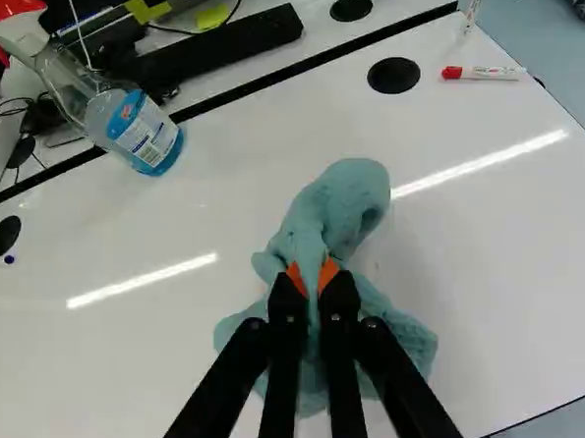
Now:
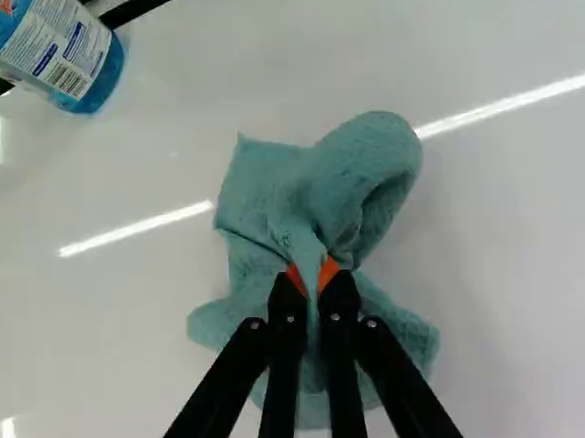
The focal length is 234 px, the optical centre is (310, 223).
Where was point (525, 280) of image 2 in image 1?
[439, 270]
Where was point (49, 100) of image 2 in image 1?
[132, 167]
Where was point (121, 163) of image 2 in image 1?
[177, 206]
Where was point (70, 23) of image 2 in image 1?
[157, 123]
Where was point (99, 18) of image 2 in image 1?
[169, 116]
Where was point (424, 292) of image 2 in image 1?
[376, 281]
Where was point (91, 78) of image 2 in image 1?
[164, 154]
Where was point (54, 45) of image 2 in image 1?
[147, 135]
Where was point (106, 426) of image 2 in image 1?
[147, 397]
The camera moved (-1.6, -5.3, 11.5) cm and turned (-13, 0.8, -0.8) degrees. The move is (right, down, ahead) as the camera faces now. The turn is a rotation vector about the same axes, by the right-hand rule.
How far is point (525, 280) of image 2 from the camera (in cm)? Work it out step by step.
Same point in image 1: (439, 270)
Lens distortion: small
Without the rotation = (439, 270) rotated by (13, -0.8, 0.8) degrees = (432, 218)
Disparity in x = 432 - 525 = -93 px
Pixels from centre = 432 - 310 = 122 px
Depth = (focal length * move right - pixels from centre * move ahead) / disparity = (234 * (-1.6) - 122 * 11.5) / (-93) = (-374.4 - 1403) / (-93) = -1777.4 / (-93) = 19.1 cm
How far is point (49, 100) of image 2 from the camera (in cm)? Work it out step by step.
Same point in image 1: (132, 167)
Lens distortion: too large to triangulate
Depth by eye ≈ 25.0 cm
